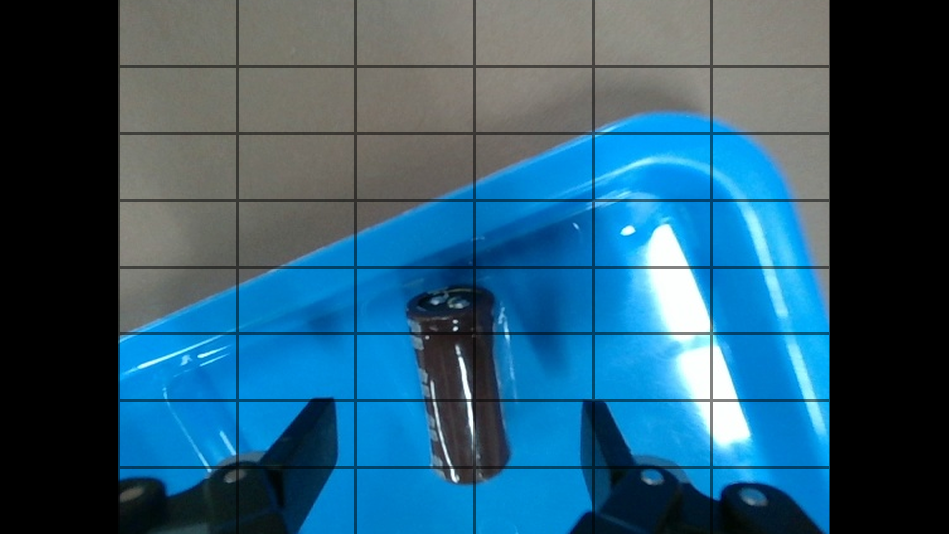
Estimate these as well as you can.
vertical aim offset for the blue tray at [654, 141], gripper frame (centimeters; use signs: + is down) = -9
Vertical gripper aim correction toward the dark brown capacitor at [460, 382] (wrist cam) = up
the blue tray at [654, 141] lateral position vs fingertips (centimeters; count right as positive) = 5
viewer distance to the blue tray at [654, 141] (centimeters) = 12
